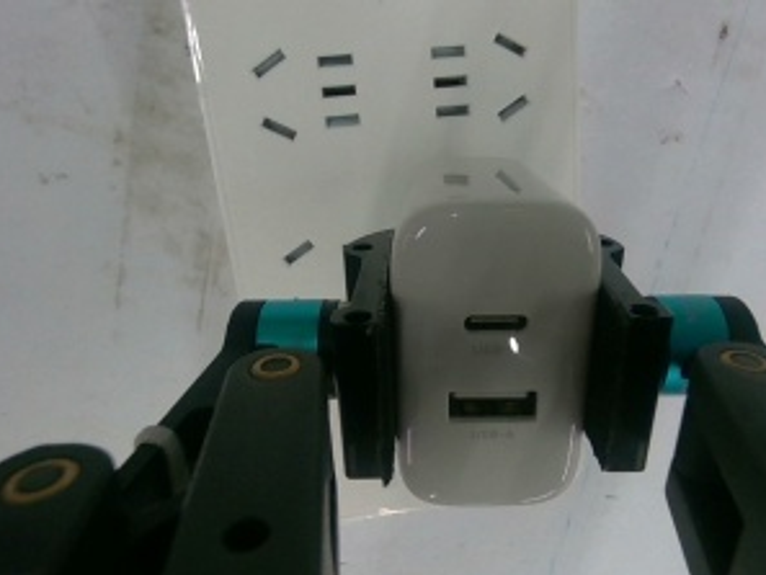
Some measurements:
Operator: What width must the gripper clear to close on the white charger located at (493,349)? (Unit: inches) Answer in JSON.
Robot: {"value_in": 1}
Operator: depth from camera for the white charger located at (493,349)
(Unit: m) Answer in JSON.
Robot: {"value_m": 0.08}
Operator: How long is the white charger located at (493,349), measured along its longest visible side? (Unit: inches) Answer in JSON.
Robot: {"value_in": 2}
